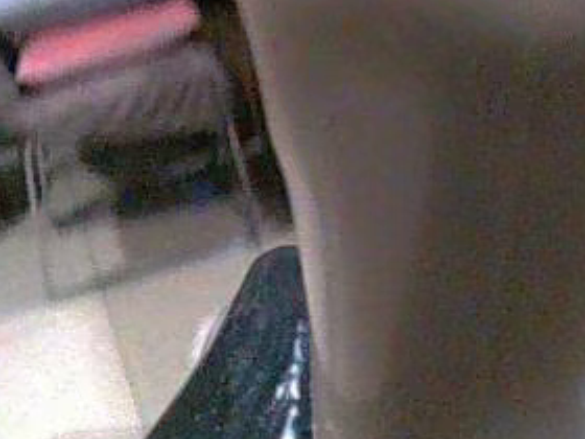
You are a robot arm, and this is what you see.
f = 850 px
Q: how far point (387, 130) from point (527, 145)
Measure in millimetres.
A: 9 millimetres.
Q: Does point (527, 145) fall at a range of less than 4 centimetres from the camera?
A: No.
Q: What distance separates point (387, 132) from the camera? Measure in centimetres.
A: 5.4 centimetres.
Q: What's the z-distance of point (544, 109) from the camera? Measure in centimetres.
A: 5.1 centimetres.
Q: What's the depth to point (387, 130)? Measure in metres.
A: 0.054 metres.
